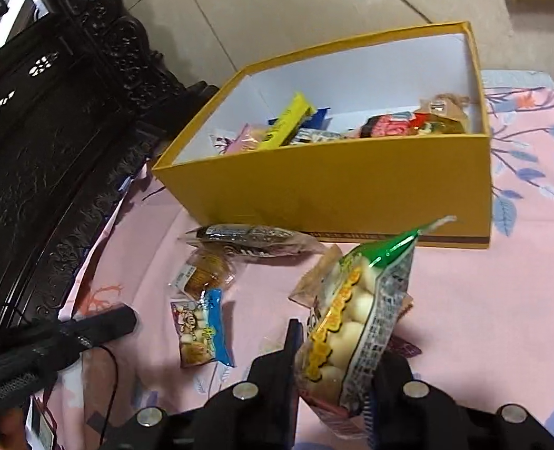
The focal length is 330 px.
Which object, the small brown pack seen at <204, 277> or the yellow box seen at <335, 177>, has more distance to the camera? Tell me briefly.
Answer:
The small brown pack is deeper.
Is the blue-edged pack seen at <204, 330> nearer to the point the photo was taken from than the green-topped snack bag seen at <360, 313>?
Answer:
no
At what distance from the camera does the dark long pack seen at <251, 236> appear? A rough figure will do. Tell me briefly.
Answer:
Looks like 305 millimetres.
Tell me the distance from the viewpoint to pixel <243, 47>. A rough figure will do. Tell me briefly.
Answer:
Close to 515 millimetres.
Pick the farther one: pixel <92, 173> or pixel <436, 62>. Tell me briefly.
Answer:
It's pixel <92, 173>.
